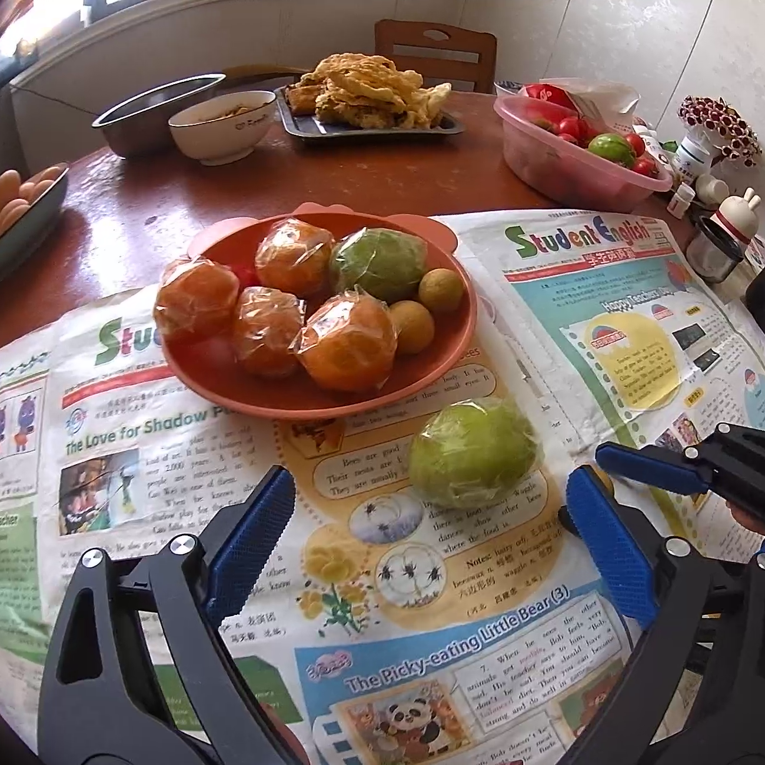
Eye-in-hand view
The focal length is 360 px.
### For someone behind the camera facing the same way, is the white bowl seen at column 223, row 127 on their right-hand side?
no

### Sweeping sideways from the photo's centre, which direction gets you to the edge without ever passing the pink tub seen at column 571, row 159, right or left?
left

